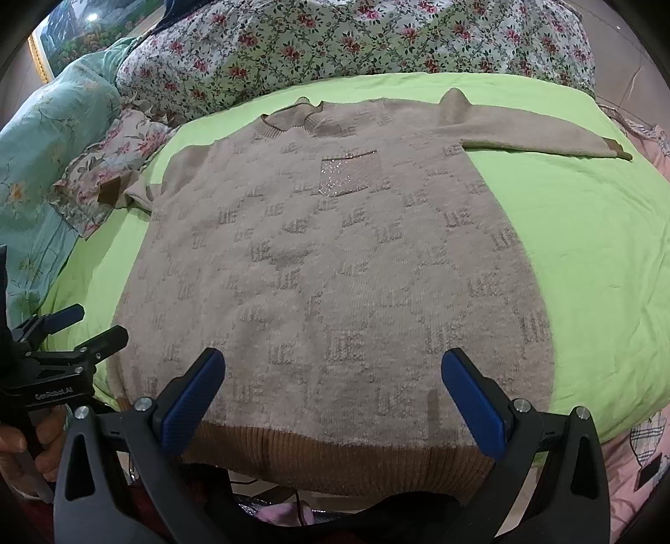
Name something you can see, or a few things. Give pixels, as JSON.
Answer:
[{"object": "teal duvet", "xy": [50, 125]}, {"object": "floral quilt", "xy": [356, 37]}]

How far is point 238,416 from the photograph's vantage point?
14.6cm

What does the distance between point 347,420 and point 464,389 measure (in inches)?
3.00

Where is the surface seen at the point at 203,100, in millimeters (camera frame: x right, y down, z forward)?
(-359, -480, 526)

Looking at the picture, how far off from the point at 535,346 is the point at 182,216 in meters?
0.38

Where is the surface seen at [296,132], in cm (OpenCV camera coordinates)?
(-6.1, -23.9, 38.3)

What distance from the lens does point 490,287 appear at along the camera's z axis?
0.488 ft

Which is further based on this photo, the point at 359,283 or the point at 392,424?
the point at 359,283

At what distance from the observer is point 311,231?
0.776ft

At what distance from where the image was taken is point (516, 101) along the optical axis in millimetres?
324

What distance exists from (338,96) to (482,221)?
17.14 inches

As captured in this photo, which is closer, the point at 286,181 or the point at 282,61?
the point at 286,181

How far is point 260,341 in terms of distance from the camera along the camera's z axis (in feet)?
0.58

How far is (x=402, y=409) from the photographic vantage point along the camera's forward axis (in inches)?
4.99

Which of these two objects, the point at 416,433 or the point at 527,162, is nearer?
the point at 416,433

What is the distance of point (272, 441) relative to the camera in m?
0.13

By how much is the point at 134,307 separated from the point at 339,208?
25.0 centimetres

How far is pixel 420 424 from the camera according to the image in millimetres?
119
